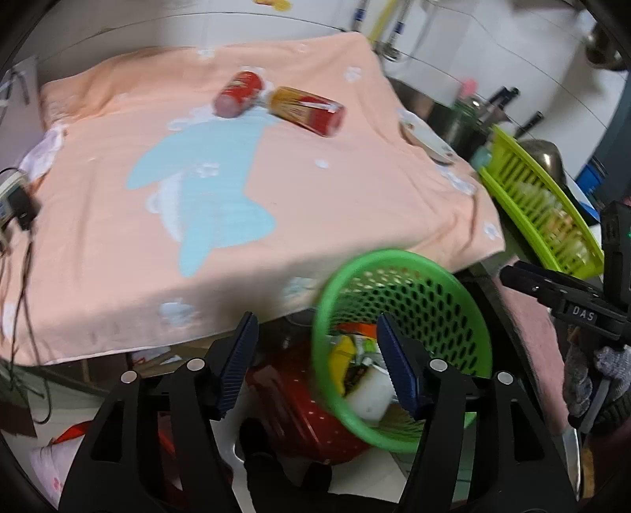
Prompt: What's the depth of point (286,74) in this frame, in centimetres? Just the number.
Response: 47.8

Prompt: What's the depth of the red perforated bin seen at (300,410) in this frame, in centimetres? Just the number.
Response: 39.6

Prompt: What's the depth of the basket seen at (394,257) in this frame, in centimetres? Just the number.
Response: 32.7

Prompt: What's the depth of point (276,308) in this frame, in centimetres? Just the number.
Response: 29.1

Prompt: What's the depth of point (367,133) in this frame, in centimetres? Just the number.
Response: 48.2

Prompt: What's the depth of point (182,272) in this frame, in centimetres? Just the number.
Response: 20.0

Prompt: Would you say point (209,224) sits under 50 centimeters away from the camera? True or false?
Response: True

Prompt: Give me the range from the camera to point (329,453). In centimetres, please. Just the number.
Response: 35.6

